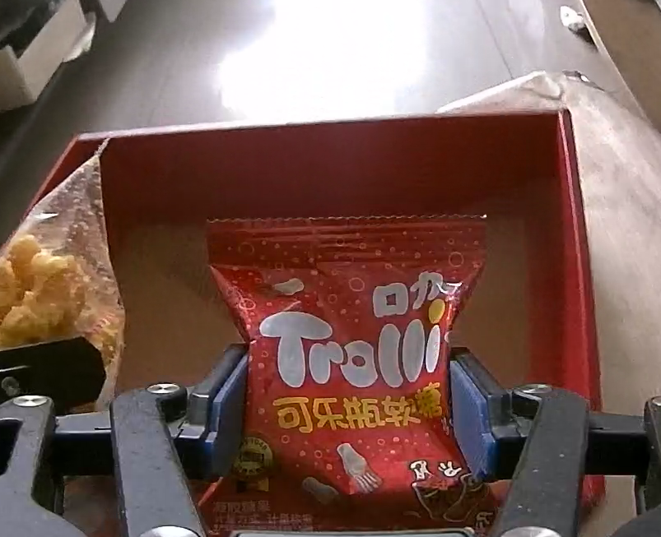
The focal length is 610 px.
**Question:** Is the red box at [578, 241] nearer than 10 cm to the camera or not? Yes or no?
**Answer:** no

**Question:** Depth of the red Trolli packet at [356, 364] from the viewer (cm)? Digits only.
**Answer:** 13.6

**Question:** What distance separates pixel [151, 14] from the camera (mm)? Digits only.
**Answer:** 1281

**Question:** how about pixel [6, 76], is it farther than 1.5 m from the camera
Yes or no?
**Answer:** no

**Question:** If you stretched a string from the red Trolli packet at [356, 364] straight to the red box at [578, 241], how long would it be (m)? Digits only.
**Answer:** 0.127

